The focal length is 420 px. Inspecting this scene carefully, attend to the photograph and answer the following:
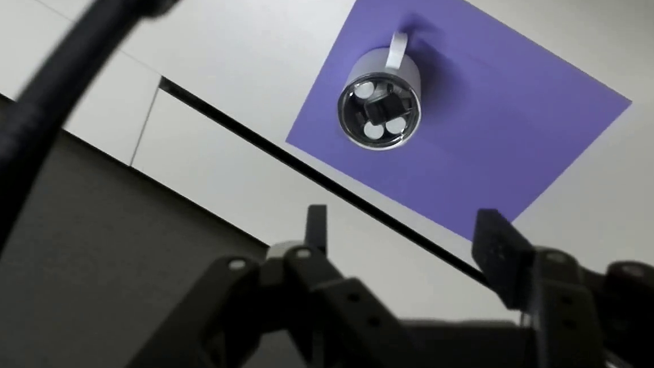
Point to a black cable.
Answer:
(36,111)

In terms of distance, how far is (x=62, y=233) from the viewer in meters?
0.554

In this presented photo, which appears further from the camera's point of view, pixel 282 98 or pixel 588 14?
pixel 282 98

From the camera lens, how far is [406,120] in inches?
16.86

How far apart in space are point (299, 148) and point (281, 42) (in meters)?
0.144

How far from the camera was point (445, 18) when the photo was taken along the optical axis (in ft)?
1.488

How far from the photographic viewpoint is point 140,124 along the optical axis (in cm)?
60.6

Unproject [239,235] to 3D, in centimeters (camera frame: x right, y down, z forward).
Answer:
(-14.6, 8.6, 69.4)

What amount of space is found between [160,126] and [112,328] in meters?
0.277

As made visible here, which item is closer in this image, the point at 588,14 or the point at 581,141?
the point at 588,14

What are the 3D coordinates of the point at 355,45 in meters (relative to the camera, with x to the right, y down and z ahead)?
(0.034, -0.162, 0.488)

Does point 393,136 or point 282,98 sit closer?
point 393,136

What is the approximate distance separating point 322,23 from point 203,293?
435 millimetres

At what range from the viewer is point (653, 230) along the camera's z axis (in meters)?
0.546

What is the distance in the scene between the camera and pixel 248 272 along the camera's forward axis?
0.112 m

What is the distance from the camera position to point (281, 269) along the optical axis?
0.122 metres

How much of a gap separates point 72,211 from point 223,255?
219 millimetres

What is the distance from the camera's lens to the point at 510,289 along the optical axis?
135 millimetres
